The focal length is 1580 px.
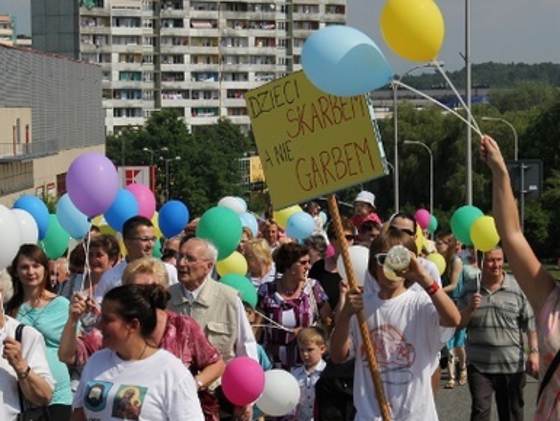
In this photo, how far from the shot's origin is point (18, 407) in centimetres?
714

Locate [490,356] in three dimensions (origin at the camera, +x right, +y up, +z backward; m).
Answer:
(1.57, -1.08, -11.78)

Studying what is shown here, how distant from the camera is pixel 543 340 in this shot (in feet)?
19.5

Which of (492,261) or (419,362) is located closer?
(419,362)

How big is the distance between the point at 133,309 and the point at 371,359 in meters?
1.38

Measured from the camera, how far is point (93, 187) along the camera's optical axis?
10163 millimetres

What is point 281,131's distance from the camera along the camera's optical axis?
28.0ft

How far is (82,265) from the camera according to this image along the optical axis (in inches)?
472

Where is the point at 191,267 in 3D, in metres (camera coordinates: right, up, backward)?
(-0.50, -0.32, -8.91)

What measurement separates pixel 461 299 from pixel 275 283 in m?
4.56

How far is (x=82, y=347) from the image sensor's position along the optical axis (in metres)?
8.42

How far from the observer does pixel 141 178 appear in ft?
136

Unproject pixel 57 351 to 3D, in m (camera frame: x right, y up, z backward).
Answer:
(-1.23, -0.78, -8.74)

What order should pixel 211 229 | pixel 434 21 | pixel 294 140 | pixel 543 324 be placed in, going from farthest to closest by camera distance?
pixel 211 229 > pixel 294 140 > pixel 434 21 > pixel 543 324

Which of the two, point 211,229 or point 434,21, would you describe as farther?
point 211,229

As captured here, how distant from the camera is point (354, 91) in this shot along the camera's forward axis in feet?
23.9

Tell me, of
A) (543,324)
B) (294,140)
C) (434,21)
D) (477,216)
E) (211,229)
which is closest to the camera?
(543,324)

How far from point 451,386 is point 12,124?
6340cm

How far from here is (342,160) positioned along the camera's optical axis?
26.2 ft

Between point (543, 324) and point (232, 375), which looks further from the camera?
point (232, 375)

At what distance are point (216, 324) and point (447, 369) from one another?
9.78 metres

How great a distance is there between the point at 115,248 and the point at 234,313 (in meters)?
1.94

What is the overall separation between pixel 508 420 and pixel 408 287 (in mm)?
4549
